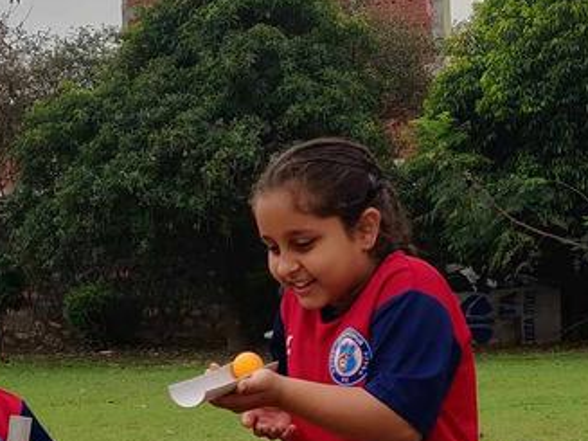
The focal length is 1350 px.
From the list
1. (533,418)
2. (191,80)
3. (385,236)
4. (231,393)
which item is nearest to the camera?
(231,393)

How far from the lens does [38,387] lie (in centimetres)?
2062

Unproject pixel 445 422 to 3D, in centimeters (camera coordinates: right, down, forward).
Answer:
(33, 43, 288)

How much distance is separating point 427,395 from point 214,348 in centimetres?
2652

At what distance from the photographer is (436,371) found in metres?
2.75

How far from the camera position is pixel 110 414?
15610 millimetres

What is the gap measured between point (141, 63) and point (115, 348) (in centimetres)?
669

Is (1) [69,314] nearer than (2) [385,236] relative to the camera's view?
No

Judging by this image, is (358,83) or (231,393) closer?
(231,393)

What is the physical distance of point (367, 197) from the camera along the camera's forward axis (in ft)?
9.58

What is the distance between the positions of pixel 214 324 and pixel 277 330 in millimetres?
26393

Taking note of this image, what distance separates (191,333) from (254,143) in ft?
23.8

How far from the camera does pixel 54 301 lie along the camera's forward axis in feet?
101

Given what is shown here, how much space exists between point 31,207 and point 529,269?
33.4ft

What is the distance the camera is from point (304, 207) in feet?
9.35

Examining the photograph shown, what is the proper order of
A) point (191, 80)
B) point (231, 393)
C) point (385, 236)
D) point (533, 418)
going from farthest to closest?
point (191, 80)
point (533, 418)
point (385, 236)
point (231, 393)

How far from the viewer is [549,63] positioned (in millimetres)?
24051

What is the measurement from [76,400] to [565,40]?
10982 millimetres

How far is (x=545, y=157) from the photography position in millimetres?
24563

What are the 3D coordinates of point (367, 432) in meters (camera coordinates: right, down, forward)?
(0.15, 0.43, 2.68)

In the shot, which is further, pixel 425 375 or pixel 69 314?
pixel 69 314

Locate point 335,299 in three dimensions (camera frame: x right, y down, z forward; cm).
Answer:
(9, 17, 293)

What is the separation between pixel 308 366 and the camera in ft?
9.95
